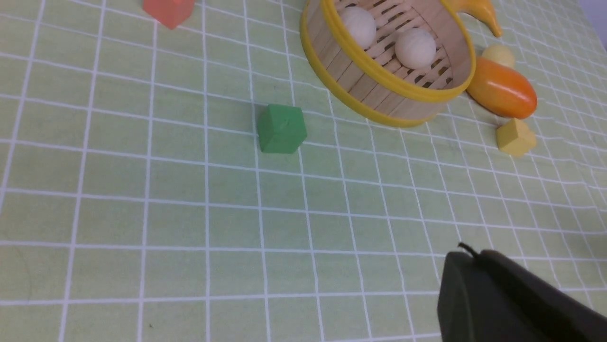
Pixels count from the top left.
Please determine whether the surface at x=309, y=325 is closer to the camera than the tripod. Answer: I don't see any tripod in this image.
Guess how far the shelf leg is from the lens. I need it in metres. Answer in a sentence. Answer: There isn't a shelf leg in this view.
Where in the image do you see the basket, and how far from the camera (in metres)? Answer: x=379, y=95, 0.501 m
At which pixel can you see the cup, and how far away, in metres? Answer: I can't spot any cup.
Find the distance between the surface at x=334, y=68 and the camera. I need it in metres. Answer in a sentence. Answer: The surface at x=334, y=68 sits about 0.495 m away.
